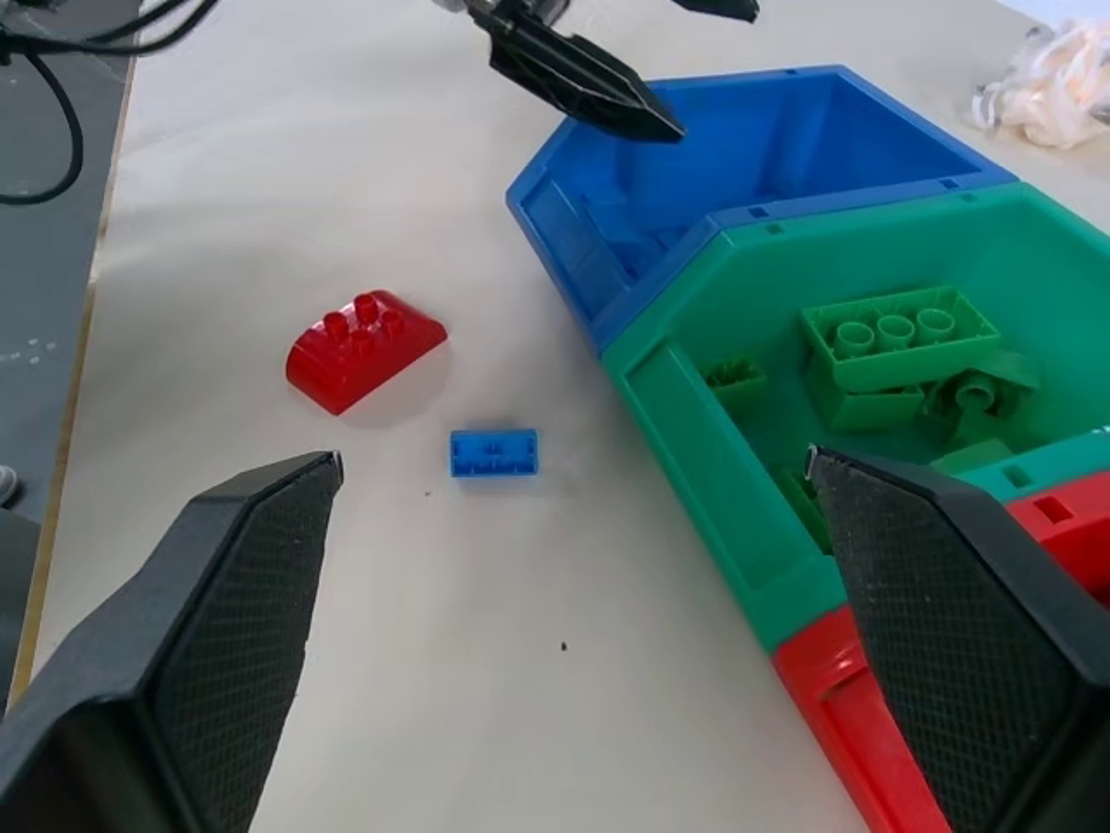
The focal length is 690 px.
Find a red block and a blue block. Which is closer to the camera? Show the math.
Red block: at (365, 342), depth ≈ 26.4 cm
Blue block: at (614, 212), depth ≈ 32.0 cm
Comparison: 26.4 < 32.0
Answer: red block
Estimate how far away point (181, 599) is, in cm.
6.0
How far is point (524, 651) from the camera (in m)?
0.207
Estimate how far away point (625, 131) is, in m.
0.250
